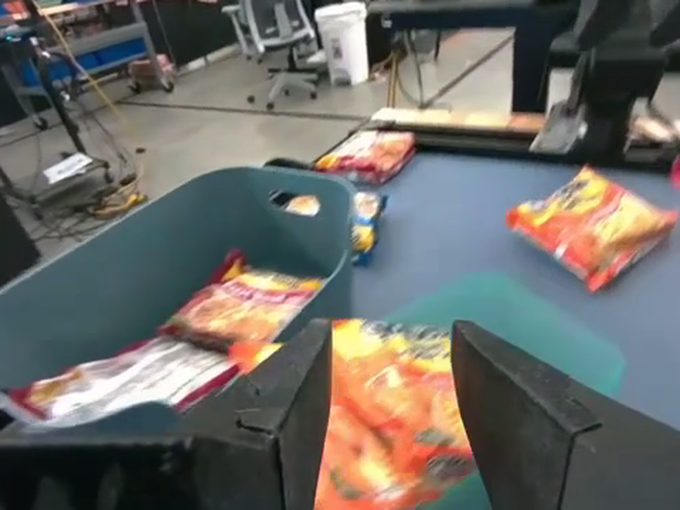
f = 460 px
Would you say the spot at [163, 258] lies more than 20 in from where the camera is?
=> No.
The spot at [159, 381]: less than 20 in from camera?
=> Yes.
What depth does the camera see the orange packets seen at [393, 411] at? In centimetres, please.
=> That's 24.9 cm.
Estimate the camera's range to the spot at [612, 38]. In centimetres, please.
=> Somewhere near 49.9 cm.
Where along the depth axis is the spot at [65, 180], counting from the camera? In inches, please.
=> 119.3 in, roughly.
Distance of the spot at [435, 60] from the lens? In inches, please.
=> The depth is 160.8 in.
